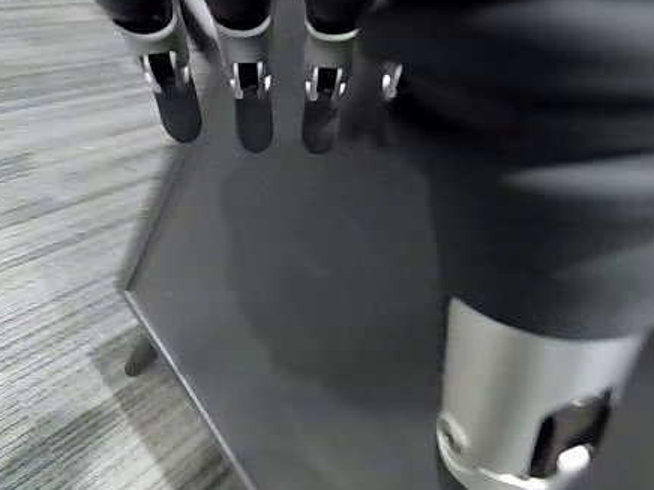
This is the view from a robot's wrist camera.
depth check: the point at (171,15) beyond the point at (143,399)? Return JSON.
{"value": false}
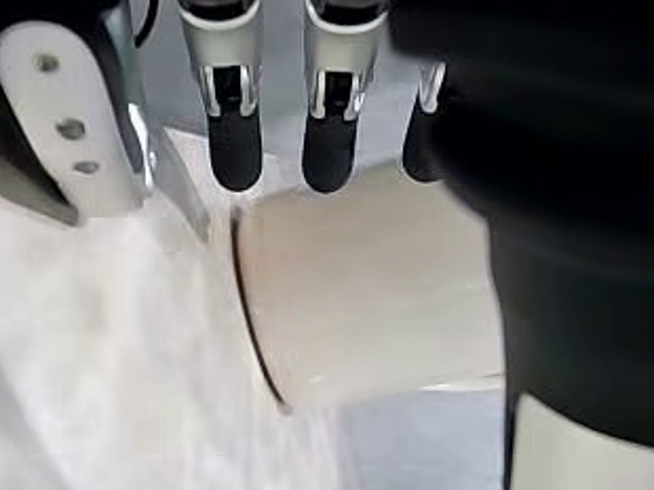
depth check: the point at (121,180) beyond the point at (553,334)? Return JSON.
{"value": true}
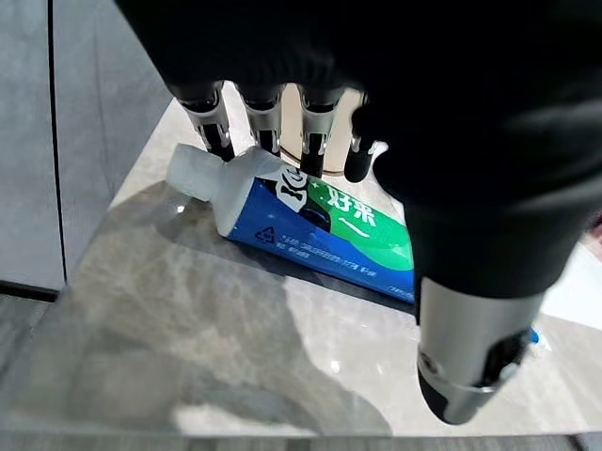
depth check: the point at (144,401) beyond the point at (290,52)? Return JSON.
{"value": true}
